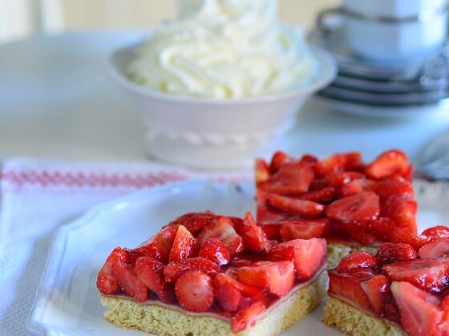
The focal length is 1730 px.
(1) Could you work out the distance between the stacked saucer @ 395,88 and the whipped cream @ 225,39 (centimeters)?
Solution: Somewhere around 13.4 centimeters.
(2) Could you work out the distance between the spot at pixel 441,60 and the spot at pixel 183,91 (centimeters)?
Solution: Somewhere around 20.0 centimeters.
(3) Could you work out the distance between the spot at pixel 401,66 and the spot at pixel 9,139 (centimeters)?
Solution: Somewhere around 27.7 centimeters.
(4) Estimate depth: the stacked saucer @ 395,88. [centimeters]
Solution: It's 119.0 centimeters away.
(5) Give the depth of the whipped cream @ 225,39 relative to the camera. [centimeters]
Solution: 112.8 centimeters or so.
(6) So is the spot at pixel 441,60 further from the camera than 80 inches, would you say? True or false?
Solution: False.
